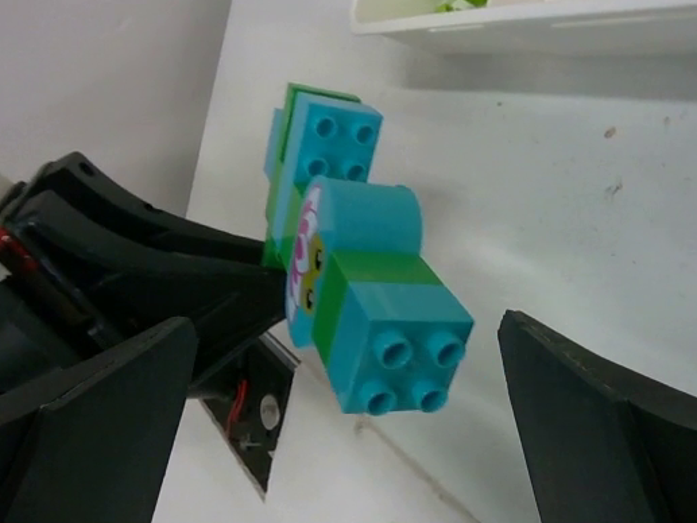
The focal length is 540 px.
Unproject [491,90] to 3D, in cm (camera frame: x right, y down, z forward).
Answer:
(8.1, -9.7, 29.7)

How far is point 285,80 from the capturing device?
0.504 metres

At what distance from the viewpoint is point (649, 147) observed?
223 millimetres

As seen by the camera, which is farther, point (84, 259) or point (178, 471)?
point (178, 471)

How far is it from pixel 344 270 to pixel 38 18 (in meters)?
0.624

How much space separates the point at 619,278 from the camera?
0.749 ft

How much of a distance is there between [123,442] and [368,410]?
0.199 feet

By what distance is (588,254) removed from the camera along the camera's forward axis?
24.1 cm

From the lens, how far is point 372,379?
0.459 ft

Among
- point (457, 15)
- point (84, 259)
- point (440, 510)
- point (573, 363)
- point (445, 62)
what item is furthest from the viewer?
point (445, 62)

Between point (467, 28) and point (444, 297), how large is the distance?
0.507ft

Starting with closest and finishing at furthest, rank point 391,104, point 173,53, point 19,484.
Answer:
point 19,484 → point 391,104 → point 173,53

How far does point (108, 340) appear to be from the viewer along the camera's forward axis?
8.53 inches

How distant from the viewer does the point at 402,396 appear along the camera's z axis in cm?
14.4

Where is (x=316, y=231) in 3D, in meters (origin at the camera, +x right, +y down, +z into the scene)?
(-0.011, -0.010, 0.176)

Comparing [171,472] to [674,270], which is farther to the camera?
[171,472]

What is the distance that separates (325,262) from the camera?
16.6cm

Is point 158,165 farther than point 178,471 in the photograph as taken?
Yes

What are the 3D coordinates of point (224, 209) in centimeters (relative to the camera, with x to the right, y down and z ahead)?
(-13.6, -5.7, 58.7)

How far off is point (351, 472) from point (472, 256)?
17.4cm

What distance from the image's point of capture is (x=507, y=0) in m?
0.253

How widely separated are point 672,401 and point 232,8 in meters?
0.667

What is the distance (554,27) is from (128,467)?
8.49 inches
